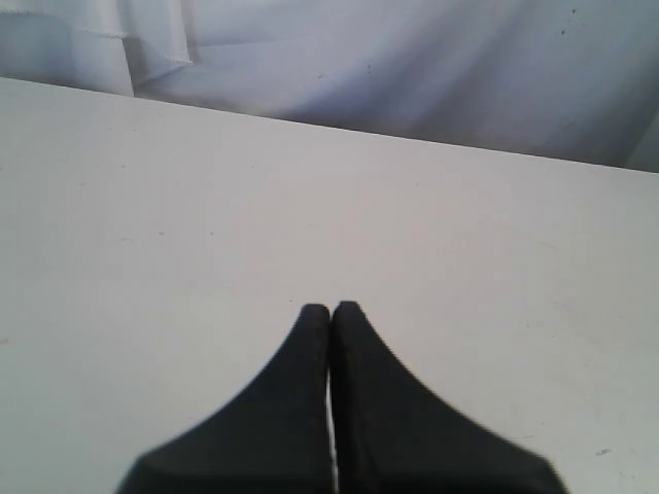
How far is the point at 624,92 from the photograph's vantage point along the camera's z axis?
756mm

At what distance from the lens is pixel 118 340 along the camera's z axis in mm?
342

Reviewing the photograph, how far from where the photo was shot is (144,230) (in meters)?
0.446

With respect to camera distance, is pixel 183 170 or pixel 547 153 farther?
pixel 547 153

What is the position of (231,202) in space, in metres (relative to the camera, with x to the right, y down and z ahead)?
(-0.095, -0.022, 0.498)

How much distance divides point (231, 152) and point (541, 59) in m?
0.476

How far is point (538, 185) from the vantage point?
1.967ft

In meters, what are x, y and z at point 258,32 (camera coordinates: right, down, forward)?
(-0.101, -0.283, 0.752)

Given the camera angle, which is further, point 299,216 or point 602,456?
point 299,216

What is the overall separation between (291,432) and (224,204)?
1.456ft

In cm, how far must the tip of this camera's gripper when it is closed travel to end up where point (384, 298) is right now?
28.9

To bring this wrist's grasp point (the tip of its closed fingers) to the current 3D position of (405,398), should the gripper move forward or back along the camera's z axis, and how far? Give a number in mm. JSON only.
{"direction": "back", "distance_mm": 44}

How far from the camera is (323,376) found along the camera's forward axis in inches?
3.28

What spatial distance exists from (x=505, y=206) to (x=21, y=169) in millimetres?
499

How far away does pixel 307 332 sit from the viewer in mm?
98

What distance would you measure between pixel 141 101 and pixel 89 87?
14.9 cm

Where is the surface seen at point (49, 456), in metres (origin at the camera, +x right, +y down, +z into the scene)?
(-0.148, 0.124, 0.272)

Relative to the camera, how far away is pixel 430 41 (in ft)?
2.407

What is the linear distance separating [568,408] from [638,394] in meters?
0.058

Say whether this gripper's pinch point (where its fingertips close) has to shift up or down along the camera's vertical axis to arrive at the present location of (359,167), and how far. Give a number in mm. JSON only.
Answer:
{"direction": "up", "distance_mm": 98}

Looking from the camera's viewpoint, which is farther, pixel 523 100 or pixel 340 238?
pixel 523 100

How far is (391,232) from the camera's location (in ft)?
1.592

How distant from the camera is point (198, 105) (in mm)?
825

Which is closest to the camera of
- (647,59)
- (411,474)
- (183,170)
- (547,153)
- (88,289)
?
(411,474)

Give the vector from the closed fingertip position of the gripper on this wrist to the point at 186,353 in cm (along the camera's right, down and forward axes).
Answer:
(-9.5, 5.4, 21.9)

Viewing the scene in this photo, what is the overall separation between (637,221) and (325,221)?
0.345 metres

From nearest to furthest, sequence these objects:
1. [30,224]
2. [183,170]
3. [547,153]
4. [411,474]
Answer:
[411,474]
[30,224]
[183,170]
[547,153]
